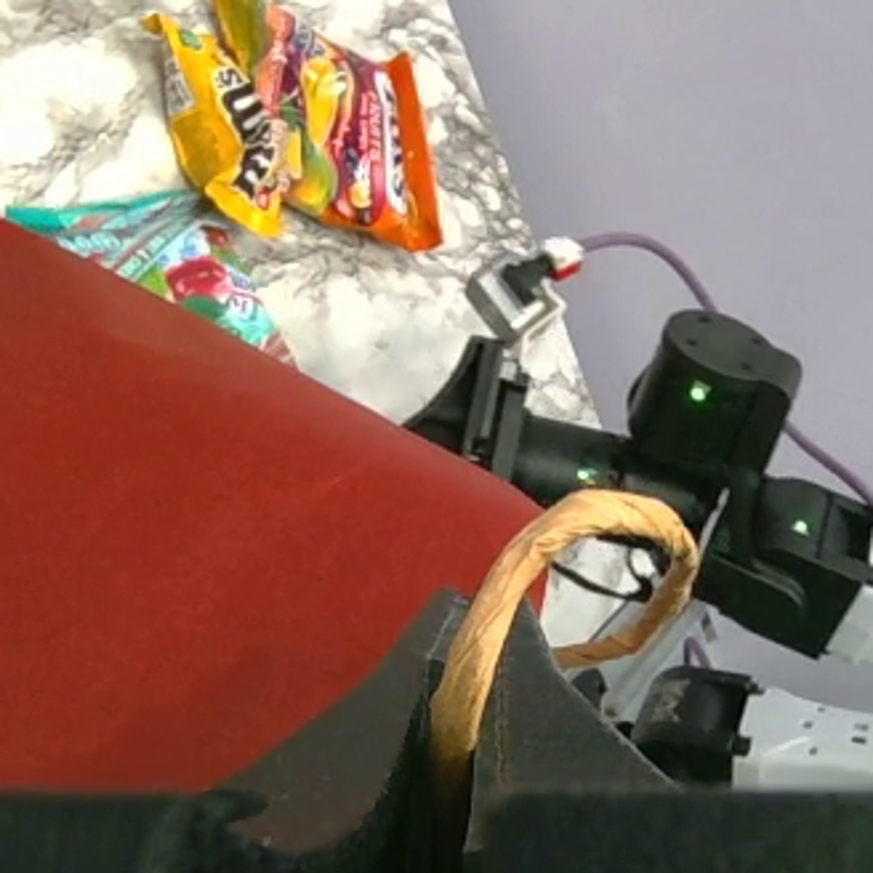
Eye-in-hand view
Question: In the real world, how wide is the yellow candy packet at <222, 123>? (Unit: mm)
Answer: 50 mm

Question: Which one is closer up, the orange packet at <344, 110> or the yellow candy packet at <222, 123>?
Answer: the yellow candy packet

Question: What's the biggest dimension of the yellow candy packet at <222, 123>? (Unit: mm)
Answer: 109 mm

